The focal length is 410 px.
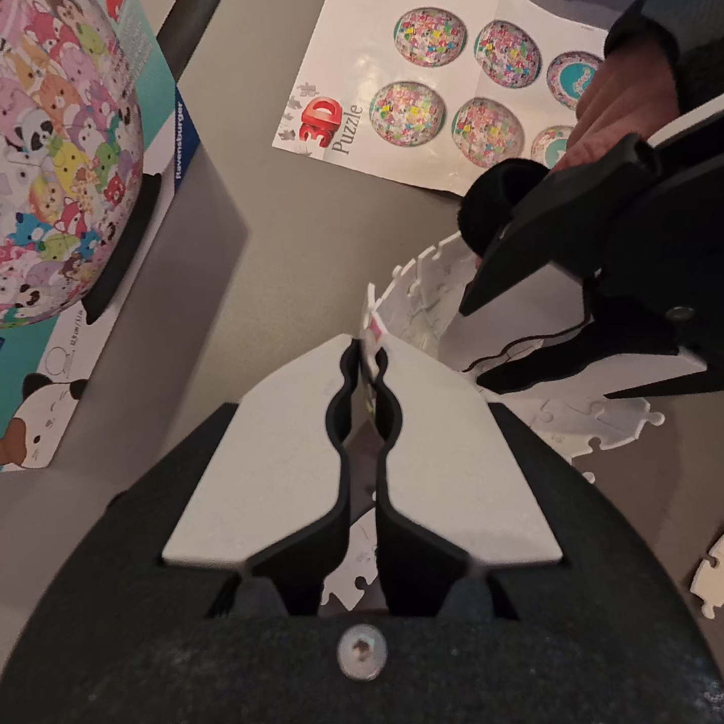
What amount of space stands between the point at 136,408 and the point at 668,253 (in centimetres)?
22.0

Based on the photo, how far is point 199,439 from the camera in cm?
8.5

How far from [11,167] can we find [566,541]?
0.186 metres

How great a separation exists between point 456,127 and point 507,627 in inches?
10.44

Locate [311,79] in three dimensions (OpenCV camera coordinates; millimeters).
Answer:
(-31, -170, 249)

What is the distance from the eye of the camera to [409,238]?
0.232 metres

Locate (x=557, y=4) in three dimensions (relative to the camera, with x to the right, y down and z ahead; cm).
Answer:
(12.8, -23.5, 27.1)

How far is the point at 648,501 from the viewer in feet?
0.684

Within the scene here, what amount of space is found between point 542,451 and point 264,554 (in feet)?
0.183

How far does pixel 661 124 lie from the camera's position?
0.339 feet

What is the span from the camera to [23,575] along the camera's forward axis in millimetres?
187

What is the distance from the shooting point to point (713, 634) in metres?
0.196

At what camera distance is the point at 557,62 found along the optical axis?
26.1 cm

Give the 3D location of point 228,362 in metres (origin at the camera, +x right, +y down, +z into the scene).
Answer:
(-0.069, 0.000, 0.212)

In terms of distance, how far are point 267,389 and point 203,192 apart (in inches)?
7.04

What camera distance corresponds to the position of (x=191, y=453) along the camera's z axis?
8.2 centimetres

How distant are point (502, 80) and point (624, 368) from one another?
0.687ft

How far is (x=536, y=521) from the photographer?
6.8cm
